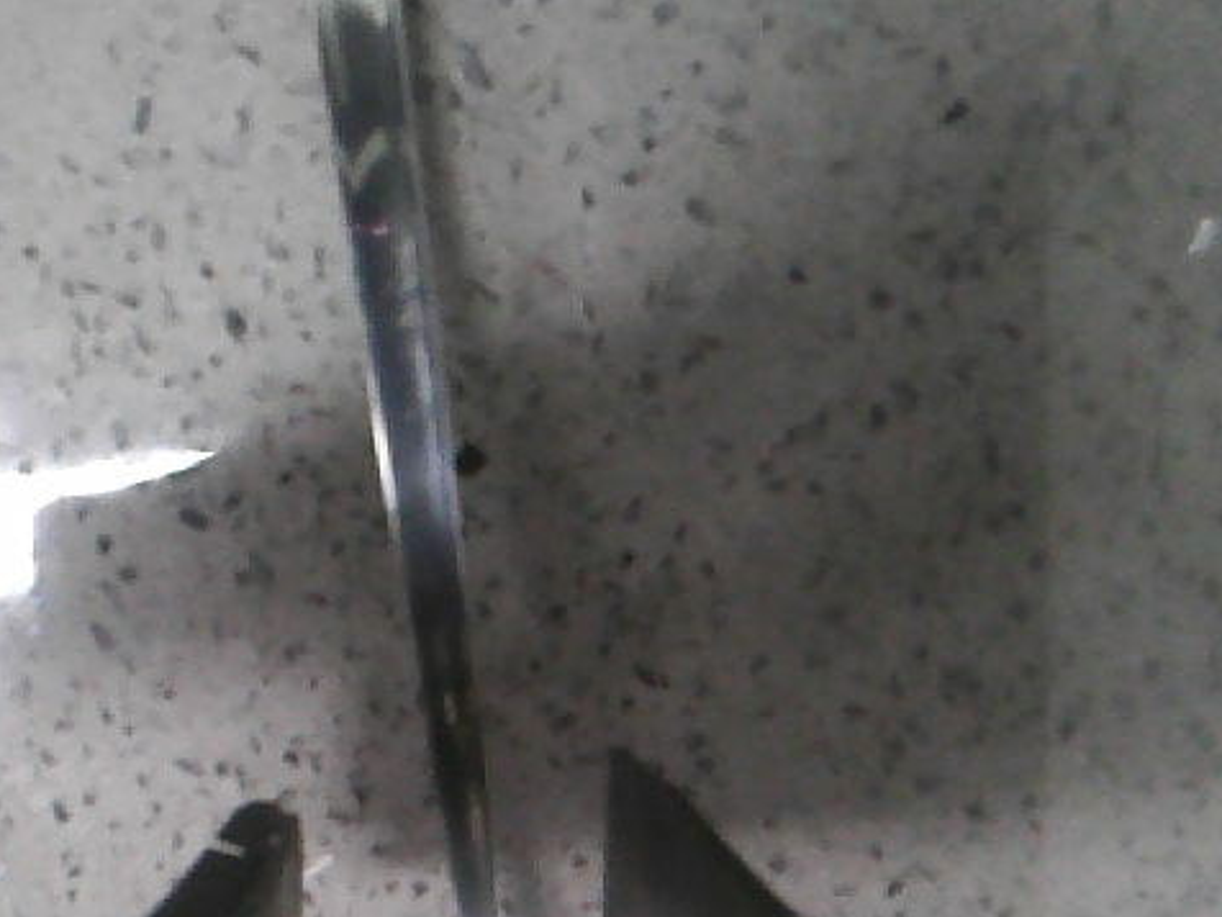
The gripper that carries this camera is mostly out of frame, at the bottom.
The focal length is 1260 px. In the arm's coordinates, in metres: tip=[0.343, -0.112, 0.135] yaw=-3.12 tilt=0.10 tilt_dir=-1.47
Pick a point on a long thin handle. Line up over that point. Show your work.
Long thin handle: pixel (401, 368)
Going straight down, the gripper lands at: (467, 778)
Gap right in the picture ≈ -0.006 m
Gap up in the picture ≈ 0.046 m
Picture right, in the arm's axes = (cos(yaw), sin(yaw)) = (cos(-3.12), sin(-3.12)) = (-1.000, -0.022)
Picture up, in the arm's axes = (-sin(yaw), cos(yaw)) = (0.022, -1.000)
Move = gap right · picture right + gap up · picture up = -0.006 · (-1.000, -0.022) + 0.046 · (0.022, -1.000) = (0.007, -0.046) m
Goal = tip + move = (0.343, -0.112) + (0.007, -0.046) = (0.350, -0.158) m
Distance to move = √(0.007² + (-0.046)²) = 0.047 m
Lined up to begin with (within 0.02 m)? 0.047 ≥ 0.02, so no
